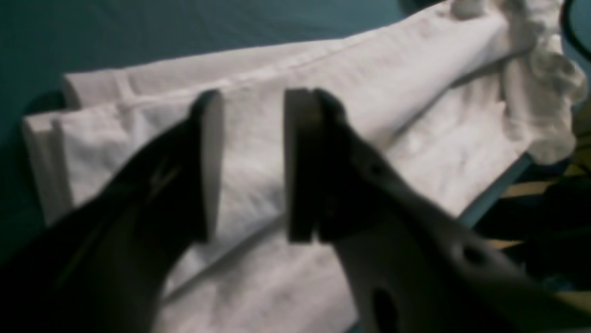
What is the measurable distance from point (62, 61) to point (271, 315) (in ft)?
0.619

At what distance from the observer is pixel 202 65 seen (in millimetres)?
224

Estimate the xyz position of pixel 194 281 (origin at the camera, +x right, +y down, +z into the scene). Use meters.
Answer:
(-0.057, 0.064, 0.201)

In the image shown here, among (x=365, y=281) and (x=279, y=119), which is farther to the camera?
(x=279, y=119)

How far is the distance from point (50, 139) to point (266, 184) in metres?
0.112

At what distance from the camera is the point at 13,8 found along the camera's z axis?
0.183 meters

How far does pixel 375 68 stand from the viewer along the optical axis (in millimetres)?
291

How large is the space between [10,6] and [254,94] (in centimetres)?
14.7

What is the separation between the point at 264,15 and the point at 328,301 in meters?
0.215

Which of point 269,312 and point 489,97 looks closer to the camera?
point 269,312

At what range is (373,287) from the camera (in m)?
0.082

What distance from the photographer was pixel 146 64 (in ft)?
0.716

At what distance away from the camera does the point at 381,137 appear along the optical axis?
276mm

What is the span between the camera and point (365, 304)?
8.7 centimetres

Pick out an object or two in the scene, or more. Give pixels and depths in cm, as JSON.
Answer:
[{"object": "layered hem", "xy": [100, 122], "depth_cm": 16.6}]

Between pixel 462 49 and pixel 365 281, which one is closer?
pixel 365 281

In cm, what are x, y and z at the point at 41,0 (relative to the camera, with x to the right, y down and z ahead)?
(-14.8, -9.7, 19.2)

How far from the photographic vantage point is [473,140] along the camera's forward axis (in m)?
0.367
